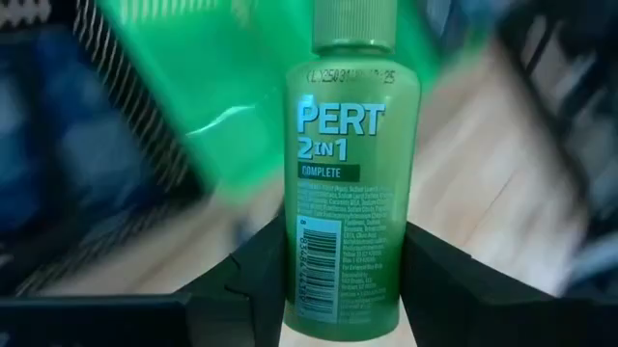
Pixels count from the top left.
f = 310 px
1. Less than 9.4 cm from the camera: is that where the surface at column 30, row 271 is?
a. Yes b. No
b.
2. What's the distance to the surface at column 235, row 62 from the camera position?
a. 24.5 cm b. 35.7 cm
a.
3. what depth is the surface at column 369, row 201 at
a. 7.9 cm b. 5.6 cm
a.
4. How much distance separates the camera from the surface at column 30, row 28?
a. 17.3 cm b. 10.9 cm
a.
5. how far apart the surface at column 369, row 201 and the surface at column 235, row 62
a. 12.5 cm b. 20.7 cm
b.
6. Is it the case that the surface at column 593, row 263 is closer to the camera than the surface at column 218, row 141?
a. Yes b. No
b.
